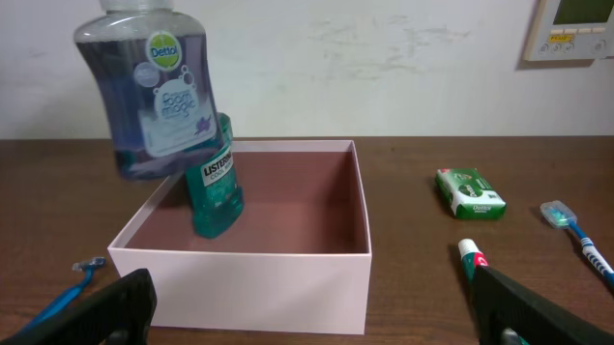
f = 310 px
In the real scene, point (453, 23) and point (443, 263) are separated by 41 cm, point to point.
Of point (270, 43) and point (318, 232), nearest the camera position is point (318, 232).
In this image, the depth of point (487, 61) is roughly 55 cm.
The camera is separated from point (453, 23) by 53 cm.
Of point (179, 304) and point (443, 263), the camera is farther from point (443, 263).
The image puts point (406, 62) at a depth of 56 cm.
